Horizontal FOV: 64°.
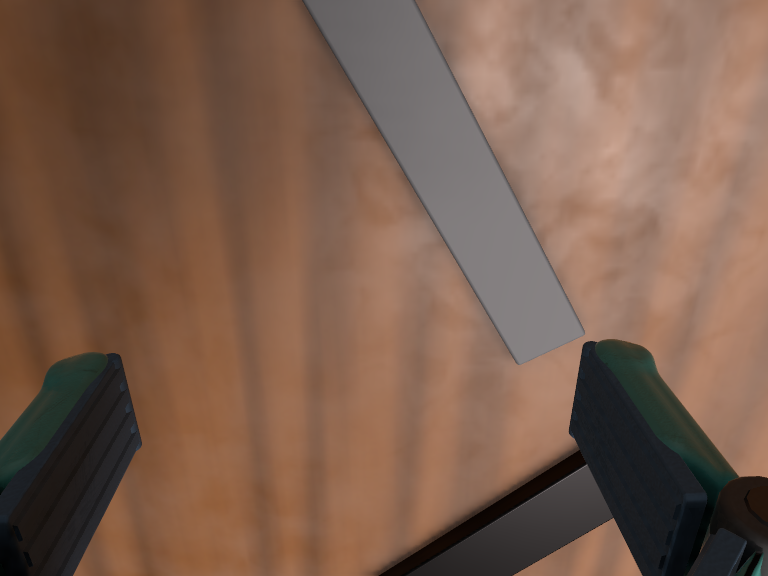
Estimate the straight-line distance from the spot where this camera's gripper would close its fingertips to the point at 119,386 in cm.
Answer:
4.9

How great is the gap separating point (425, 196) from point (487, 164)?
0.105ft

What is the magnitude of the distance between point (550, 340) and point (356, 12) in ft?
0.614

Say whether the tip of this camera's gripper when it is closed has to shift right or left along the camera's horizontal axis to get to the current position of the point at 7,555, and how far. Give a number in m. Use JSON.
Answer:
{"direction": "left", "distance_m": 0.050}

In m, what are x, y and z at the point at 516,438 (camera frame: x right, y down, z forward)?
(0.079, 0.090, 0.365)

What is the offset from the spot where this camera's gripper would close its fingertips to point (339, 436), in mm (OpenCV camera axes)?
(-20, 66, 230)

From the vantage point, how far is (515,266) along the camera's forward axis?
0.304m

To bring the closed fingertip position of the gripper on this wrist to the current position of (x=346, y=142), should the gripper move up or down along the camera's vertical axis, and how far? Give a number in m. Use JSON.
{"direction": "up", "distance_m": 0.090}

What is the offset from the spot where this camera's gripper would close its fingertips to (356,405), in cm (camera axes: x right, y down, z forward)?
(-1.0, 4.5, 21.9)

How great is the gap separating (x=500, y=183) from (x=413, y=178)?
0.041 metres

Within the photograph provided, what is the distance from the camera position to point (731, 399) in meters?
0.352

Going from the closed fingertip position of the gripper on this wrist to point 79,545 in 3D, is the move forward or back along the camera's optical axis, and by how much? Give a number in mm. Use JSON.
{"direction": "back", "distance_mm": 27}

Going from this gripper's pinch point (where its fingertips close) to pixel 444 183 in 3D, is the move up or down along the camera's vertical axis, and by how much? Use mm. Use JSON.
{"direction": "up", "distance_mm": 71}

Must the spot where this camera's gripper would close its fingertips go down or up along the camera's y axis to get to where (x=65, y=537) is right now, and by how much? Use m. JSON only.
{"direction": "down", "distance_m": 0.019}

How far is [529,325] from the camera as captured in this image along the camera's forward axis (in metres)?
0.320

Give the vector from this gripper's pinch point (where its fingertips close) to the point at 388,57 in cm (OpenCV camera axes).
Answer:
(0.8, -12.0, 12.5)

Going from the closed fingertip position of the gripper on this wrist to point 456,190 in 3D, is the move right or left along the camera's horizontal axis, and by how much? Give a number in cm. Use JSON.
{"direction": "right", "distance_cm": 4.0}

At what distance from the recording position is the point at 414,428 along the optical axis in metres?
0.361

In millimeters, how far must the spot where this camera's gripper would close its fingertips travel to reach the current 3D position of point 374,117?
168

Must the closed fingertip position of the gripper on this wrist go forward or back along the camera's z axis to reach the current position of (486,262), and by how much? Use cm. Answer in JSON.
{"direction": "forward", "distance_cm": 16.9}
